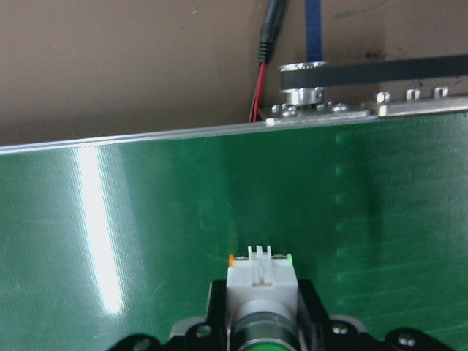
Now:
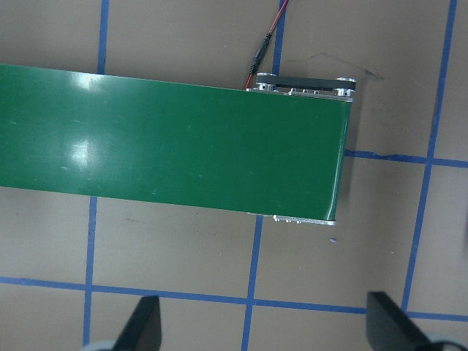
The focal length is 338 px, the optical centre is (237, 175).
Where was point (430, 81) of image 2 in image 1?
out of view
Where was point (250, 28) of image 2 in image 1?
out of view
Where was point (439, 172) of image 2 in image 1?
out of view
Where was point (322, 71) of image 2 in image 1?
[416, 24]
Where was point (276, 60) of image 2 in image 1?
[311, 17]
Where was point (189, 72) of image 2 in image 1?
[131, 84]
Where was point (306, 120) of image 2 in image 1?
[426, 167]
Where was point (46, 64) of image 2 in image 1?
out of view
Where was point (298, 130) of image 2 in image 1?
[410, 194]
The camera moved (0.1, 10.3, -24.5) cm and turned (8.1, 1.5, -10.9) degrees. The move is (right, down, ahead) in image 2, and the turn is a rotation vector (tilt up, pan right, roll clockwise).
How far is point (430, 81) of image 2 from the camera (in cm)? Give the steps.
In image 1: out of view, so can't triangulate
Depth: about 47.5 cm
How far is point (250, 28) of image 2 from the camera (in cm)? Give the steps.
In image 1: out of view, so can't triangulate
Depth: about 46.1 cm
